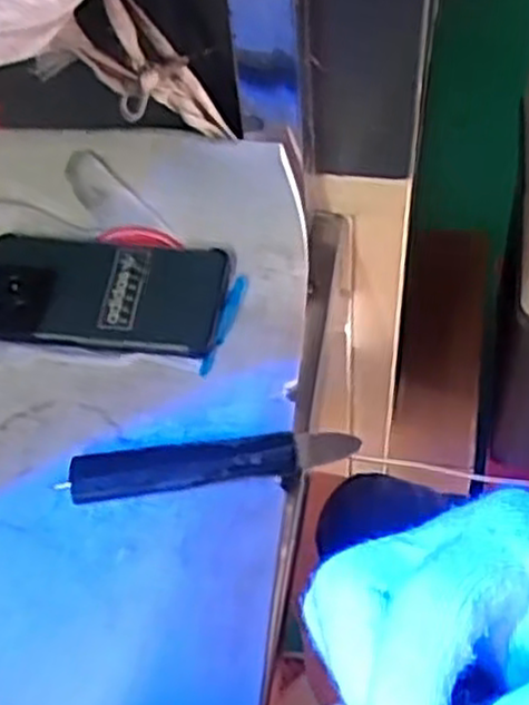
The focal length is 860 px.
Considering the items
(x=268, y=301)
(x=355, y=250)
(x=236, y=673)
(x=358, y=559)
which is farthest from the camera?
(x=355, y=250)

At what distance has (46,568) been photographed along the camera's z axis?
1.642 ft

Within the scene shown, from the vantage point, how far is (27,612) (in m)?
0.489

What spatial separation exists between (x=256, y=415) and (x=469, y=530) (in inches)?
11.25

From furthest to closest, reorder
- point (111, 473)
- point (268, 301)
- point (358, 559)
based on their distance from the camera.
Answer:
point (268, 301)
point (111, 473)
point (358, 559)

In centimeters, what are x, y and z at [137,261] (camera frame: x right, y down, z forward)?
(-8.5, -6.2, 58.3)

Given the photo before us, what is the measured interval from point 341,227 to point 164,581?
0.297m

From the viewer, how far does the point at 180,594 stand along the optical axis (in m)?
0.486

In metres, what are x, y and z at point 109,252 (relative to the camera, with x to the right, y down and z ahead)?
(-0.105, -0.069, 0.592)

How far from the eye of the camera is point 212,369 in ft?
1.832

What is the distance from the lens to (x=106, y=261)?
0.590 m

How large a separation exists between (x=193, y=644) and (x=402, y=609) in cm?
26.5

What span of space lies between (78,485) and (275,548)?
120 millimetres

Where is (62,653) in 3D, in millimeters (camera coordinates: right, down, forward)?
(-106, 158, 477)

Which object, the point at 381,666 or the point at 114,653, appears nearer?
the point at 381,666

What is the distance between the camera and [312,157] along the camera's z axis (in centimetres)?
59.0

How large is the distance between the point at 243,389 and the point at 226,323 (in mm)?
48

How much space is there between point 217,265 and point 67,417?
0.451 ft

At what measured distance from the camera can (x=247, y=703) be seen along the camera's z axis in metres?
0.460

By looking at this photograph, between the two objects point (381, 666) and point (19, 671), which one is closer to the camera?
point (381, 666)

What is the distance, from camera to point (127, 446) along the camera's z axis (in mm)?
530

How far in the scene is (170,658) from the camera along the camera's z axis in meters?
0.472

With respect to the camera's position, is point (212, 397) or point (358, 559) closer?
point (358, 559)
